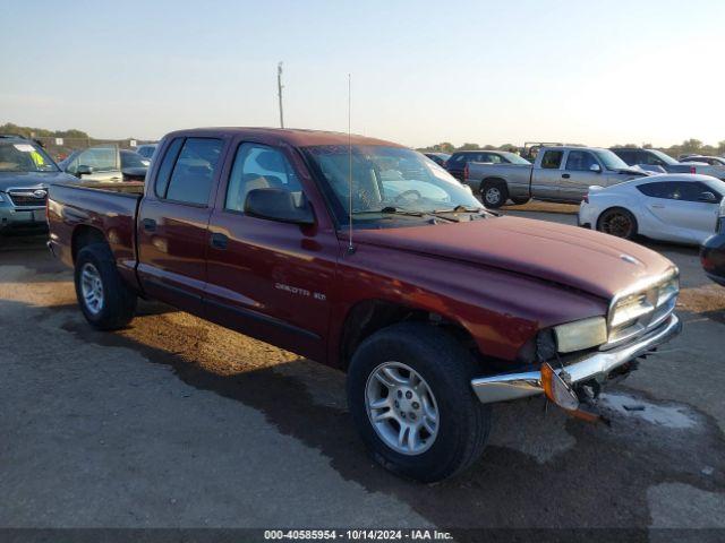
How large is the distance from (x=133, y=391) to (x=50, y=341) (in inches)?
61.0

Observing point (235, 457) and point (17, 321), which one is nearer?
point (235, 457)

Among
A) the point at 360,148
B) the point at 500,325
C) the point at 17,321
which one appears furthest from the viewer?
the point at 17,321

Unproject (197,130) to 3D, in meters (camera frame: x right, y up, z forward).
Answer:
(-1.30, 1.11, 4.58)

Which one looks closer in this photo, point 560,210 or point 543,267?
point 543,267

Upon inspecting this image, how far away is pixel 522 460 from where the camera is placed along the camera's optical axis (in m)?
3.33

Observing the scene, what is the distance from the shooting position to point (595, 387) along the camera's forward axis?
2.85 meters

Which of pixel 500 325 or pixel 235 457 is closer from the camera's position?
pixel 500 325

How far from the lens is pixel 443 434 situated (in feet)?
9.40

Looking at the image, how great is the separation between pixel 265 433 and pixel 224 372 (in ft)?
3.54

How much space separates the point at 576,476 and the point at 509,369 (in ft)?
2.87

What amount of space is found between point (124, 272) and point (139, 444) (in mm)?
2059

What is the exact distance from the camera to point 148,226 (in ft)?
15.3

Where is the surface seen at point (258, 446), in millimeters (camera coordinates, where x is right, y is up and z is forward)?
(-614, -1037, 3443)

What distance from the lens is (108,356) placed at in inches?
190

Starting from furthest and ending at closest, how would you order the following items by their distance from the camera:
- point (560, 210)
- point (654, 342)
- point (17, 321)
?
point (560, 210) → point (17, 321) → point (654, 342)

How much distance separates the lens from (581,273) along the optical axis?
287 cm

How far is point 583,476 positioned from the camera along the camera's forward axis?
10.4ft

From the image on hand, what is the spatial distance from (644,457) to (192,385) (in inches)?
120

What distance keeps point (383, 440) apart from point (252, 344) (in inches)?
91.0

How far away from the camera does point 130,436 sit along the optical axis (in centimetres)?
354

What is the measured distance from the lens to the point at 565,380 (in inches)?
103

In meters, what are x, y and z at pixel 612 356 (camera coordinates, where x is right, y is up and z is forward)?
(1.22, -0.42, 2.85)
